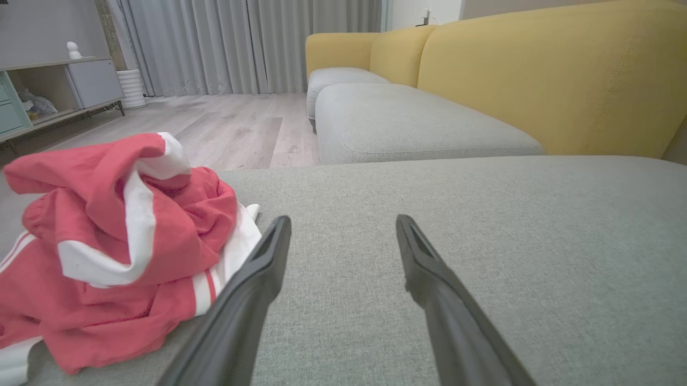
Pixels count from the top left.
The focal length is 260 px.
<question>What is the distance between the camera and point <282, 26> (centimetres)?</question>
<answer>The depth is 310 centimetres.</answer>
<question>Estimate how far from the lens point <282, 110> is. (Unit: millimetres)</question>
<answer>It's roughly 2509 millimetres from the lens.</answer>
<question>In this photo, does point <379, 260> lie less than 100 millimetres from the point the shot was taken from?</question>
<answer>No.</answer>
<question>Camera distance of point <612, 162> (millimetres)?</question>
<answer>That's 453 millimetres.</answer>
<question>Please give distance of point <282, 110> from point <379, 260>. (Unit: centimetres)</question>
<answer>Around 255 centimetres, point to point.</answer>
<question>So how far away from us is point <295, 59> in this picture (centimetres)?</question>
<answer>Close to 330 centimetres.</answer>
